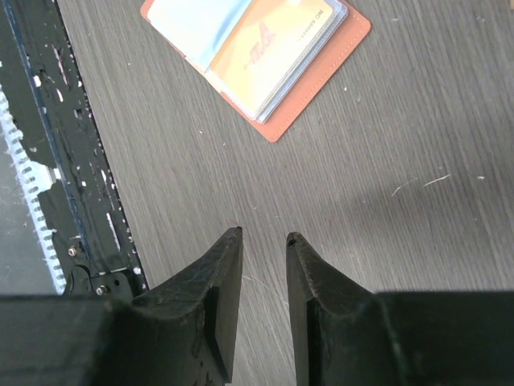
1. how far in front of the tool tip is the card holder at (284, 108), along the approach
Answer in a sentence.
That'd be 0.128m.
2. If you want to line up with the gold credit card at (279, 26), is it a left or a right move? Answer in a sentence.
I'd say right.
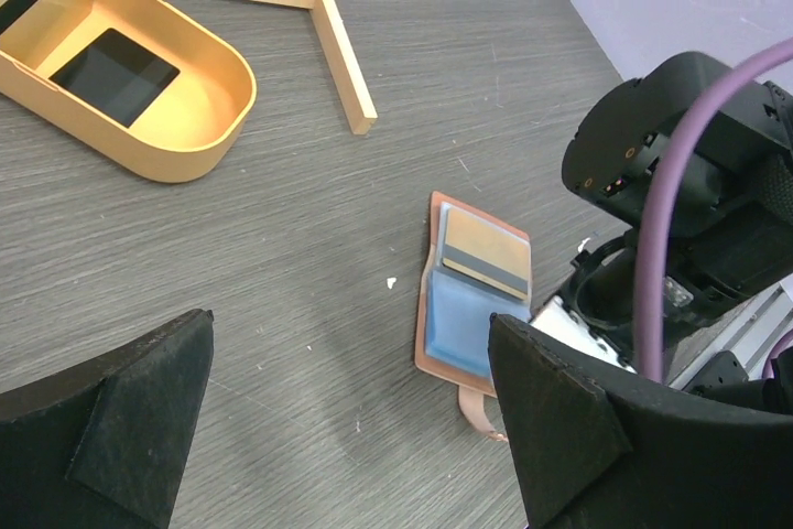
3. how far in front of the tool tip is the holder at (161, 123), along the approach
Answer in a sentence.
That'd be 0.191m.
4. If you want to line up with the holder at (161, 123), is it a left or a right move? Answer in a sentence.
I'd say left.
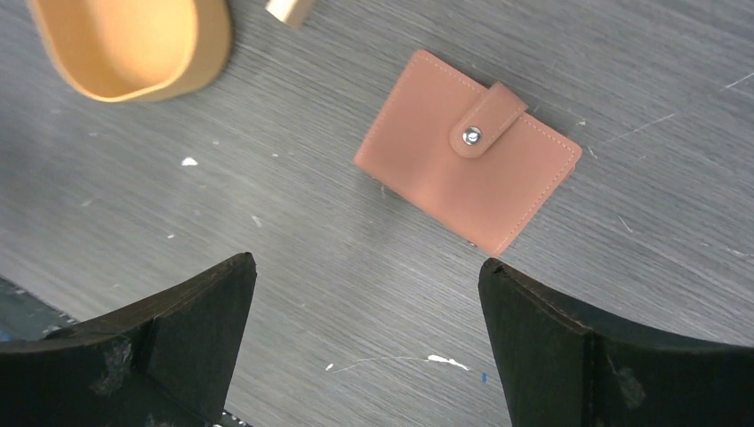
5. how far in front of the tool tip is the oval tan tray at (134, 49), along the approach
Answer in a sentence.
That'd be 0.173m.
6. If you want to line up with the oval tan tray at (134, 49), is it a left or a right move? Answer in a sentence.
I'd say left.
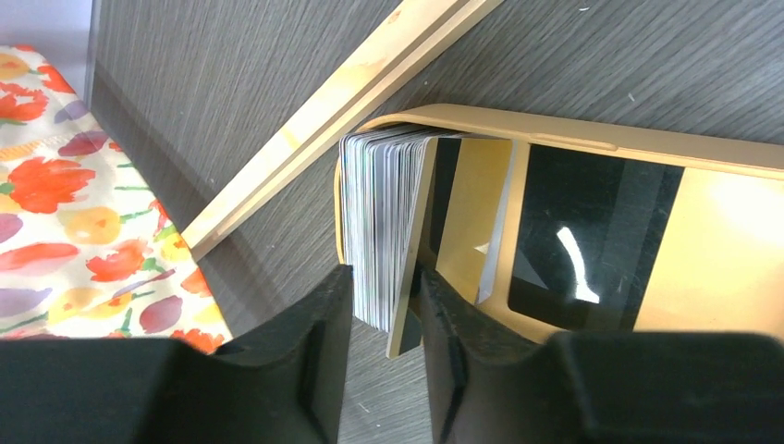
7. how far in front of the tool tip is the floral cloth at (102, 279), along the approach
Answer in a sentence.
That'd be 0.054m.
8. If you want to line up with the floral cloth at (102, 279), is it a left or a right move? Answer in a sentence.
I'd say left.
